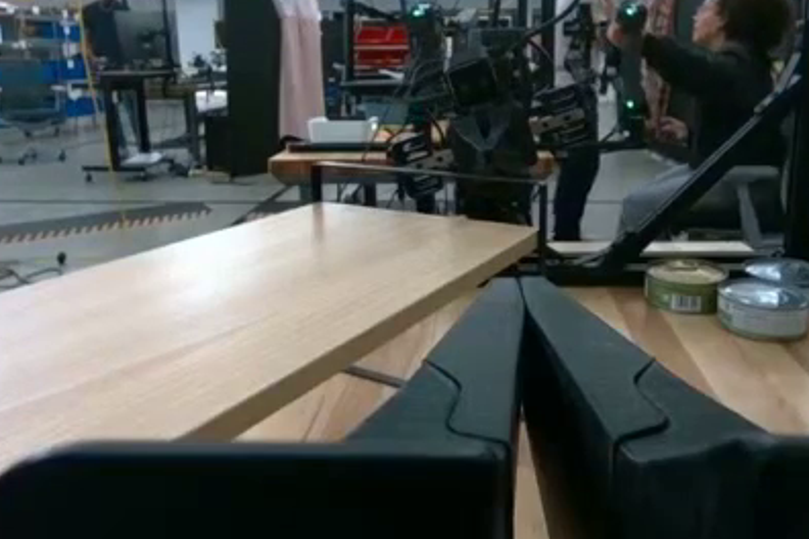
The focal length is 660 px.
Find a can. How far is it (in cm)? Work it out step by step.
Pixel: (685, 280)
Endpoints: (646, 286), (716, 286)
Size in the image = 716 − 646 = 70 px
Physical size ≈ 7.0 cm
Distance = focal length × physical size ÷ size in the image = 660 × 7.0 ÷ 70 = 66.0 cm
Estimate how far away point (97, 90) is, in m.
5.303
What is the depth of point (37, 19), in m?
4.958
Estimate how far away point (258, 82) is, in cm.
526.9
